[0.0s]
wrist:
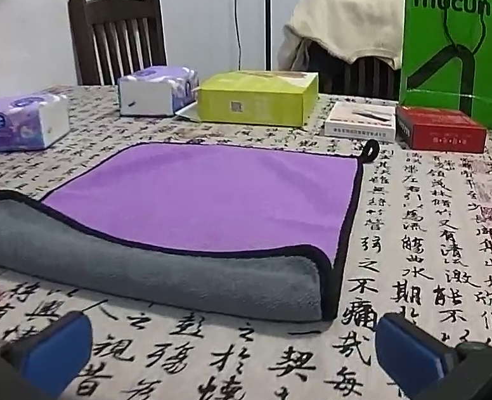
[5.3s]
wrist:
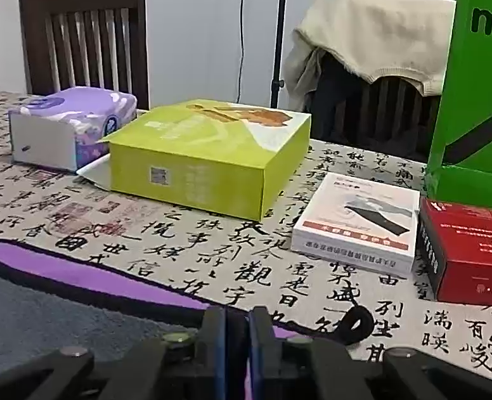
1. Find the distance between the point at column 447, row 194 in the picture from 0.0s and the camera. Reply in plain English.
About 44.5 centimeters from the camera.
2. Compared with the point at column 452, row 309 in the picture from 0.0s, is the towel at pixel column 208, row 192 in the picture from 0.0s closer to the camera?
No
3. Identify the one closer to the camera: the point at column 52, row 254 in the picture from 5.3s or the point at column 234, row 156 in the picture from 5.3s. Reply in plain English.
That would be the point at column 52, row 254 in the picture from 5.3s.
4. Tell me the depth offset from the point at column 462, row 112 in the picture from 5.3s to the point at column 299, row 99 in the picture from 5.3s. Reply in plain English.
Depth difference is 89.7 centimeters.
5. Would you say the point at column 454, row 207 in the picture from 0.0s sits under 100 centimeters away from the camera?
Yes
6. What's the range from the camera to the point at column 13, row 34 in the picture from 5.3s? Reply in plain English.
Close to 85.8 centimeters.
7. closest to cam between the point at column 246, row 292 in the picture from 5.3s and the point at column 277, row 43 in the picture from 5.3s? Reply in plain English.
I'd say the point at column 246, row 292 in the picture from 5.3s.
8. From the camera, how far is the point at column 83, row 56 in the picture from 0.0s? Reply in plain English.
114.4 centimeters.
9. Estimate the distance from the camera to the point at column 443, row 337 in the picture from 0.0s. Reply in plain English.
I'd say 24.8 centimeters.
